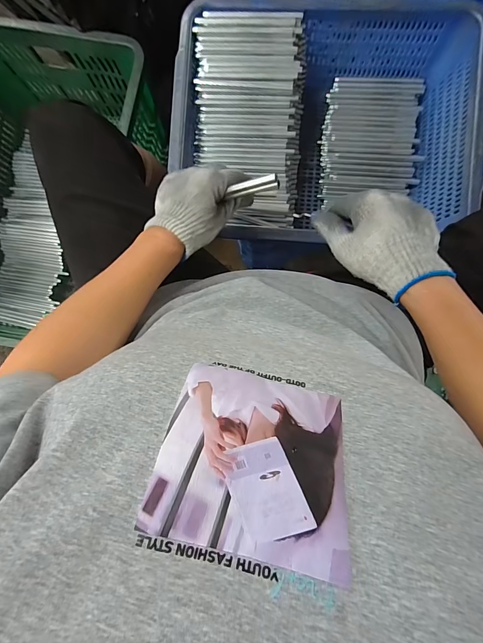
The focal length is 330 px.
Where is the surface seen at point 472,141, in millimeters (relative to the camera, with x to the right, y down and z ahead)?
(324, -251, 473)

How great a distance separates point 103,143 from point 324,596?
468mm

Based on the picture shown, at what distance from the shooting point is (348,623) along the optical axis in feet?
0.389

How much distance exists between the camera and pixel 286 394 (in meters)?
0.193

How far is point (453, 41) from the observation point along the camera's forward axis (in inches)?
20.05

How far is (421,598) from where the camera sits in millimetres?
123

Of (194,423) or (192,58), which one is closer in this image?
(194,423)

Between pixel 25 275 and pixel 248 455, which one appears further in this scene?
pixel 25 275

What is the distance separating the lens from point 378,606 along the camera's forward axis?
4.87 inches

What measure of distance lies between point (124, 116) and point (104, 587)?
723 mm

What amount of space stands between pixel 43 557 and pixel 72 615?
0.025 meters

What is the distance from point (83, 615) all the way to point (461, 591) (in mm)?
149

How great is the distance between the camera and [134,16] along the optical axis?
2.353ft

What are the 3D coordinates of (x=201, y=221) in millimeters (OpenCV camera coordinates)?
(-45, -108, 364)

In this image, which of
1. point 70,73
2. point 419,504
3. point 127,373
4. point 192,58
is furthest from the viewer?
point 70,73

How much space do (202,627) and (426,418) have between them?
155 mm

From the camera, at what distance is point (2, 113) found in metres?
0.834

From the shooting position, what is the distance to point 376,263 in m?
0.289

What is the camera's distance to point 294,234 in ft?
1.659

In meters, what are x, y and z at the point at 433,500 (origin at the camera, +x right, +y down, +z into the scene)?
(0.094, 0.088, 0.156)

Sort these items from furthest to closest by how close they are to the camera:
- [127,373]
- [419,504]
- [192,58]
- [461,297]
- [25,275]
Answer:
[25,275] → [192,58] → [461,297] → [127,373] → [419,504]

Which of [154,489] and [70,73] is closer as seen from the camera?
[154,489]
